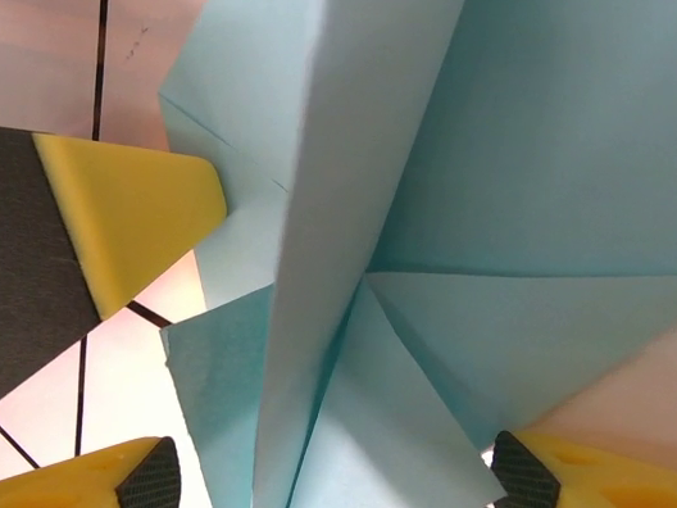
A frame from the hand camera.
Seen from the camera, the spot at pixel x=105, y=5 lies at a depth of 0.149 m.
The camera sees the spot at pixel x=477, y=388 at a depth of 0.099 m.
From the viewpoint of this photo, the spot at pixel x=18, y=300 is 0.089 m away.
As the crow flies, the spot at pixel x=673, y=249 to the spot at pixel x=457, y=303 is 0.037 m.
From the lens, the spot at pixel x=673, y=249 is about 0.079 m away.
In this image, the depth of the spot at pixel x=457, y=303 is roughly 0.100 m.
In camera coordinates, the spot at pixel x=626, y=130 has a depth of 0.081 m.
